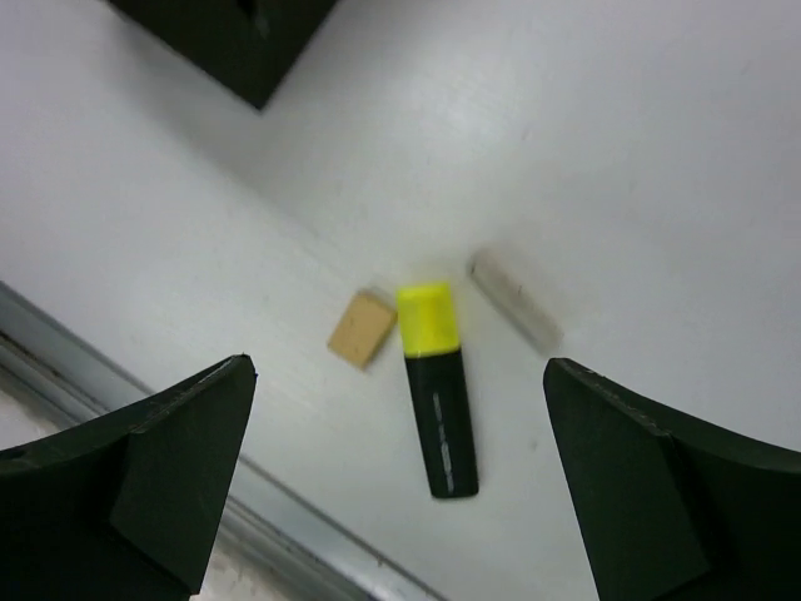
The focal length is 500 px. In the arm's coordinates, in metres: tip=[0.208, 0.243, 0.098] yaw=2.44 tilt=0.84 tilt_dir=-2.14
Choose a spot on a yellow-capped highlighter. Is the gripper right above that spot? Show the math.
Yellow-capped highlighter: at (438, 400)
Spot straight below the gripper: (425, 338)
Gap right in the image ≈ 0.005 m
Gap up in the image ≈ -0.028 m
Image right, in the arm's axes = (cos(yaw), sin(yaw)) = (cos(2.44), sin(2.44)) = (-0.764, 0.645)
Image up, in the arm's axes = (-sin(yaw), cos(yaw)) = (-0.645, -0.764)
Move = gap right × image right + gap up × image up = 0.005 × (-0.764, 0.645) + (-0.028) × (-0.645, -0.764) = (0.014, 0.025) m
Goal = tip + move = (0.208, 0.243) + (0.014, 0.025) = (0.222, 0.268) m
Distance to move = √(0.014² + 0.025²) = 0.029 m
Lined up (within 0.02 m)? 0.029 ≥ 0.02, so no
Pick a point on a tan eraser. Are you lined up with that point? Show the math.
Tan eraser: at (362, 328)
Spot straight below the gripper: (425, 338)
Gap right in the image ≈ -0.032 m
Gap up in the image ≈ 0.005 m
Image right, in the arm's axes = (cos(yaw), sin(yaw)) = (cos(2.44), sin(2.44)) = (-0.764, 0.645)
Image up, in the arm's axes = (-sin(yaw), cos(yaw)) = (-0.645, -0.764)
Move = gap right × image right + gap up × image up = -0.032 × (-0.764, 0.645) + 0.005 × (-0.645, -0.764) = (0.021, -0.024) m
Goal = tip + move = (0.208, 0.243) + (0.021, -0.024) = (0.229, 0.219) m
Distance to move = √(0.021² + (-0.024)²) = 0.032 m
Lined up (within 0.02 m)? 0.032 ≥ 0.02, so no
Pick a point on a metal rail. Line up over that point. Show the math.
Metal rail: at (110, 369)
Spot straight below the gripper: (425, 338)
Gap right in the image ≈ -0.179 m
Gap up in the image ≈ -0.020 m
Image right, in the arm's axes = (cos(yaw), sin(yaw)) = (cos(2.44), sin(2.44)) = (-0.764, 0.645)
Image up, in the arm's axes = (-sin(yaw), cos(yaw)) = (-0.645, -0.764)
Move = gap right × image right + gap up × image up = -0.179 × (-0.764, 0.645) + (-0.020) × (-0.645, -0.764) = (0.150, -0.100) m
Goal = tip + move = (0.208, 0.243) + (0.150, -0.100) = (0.358, 0.143) m
Distance to move = √(0.150² + (-0.100)²) = 0.180 m
Lined up already (within 0.02 m)? 0.180 ≥ 0.02, so no
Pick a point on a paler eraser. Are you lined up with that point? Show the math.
Paler eraser: at (513, 298)
Spot straight below the gripper: (425, 338)
Gap right in the image ≈ 0.039 m
Gap up in the image ≈ 0.019 m
Image right, in the arm's axes = (cos(yaw), sin(yaw)) = (cos(2.44), sin(2.44)) = (-0.764, 0.645)
Image up, in the arm's axes = (-sin(yaw), cos(yaw)) = (-0.645, -0.764)
Move = gap right × image right + gap up × image up = 0.039 × (-0.764, 0.645) + 0.019 × (-0.645, -0.764) = (-0.042, 0.011) m
Goal = tip + move = (0.208, 0.243) + (-0.042, 0.011) = (0.166, 0.254) m
Distance to move = √((-0.042)² + 0.011²) = 0.043 m
Lined up (within 0.02 m)? 0.043 ≥ 0.02, so no
